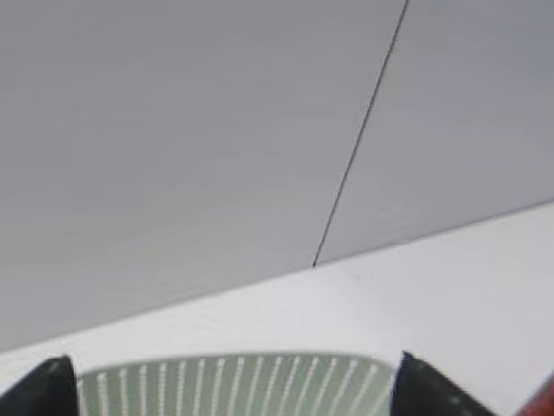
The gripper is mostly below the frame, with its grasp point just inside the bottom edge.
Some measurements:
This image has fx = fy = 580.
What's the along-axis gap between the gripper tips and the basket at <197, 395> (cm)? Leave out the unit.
21.8
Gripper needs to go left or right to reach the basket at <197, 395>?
left
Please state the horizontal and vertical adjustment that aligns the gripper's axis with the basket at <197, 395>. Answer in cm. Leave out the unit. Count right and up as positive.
(-1.8, -15.5)
